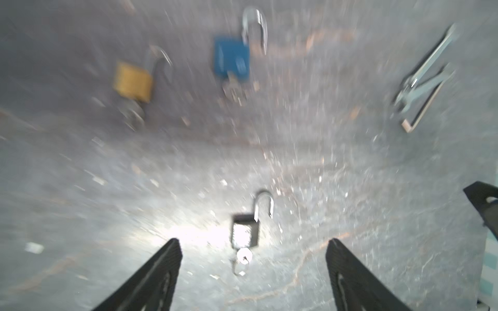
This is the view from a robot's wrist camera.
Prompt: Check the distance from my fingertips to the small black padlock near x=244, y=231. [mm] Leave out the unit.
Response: 125

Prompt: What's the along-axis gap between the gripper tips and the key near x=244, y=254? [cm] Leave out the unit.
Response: 7.6

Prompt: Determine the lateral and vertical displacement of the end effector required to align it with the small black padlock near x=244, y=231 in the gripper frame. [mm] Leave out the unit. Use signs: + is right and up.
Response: -8, -90

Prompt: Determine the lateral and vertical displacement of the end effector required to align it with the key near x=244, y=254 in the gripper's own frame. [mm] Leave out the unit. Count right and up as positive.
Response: -8, -115

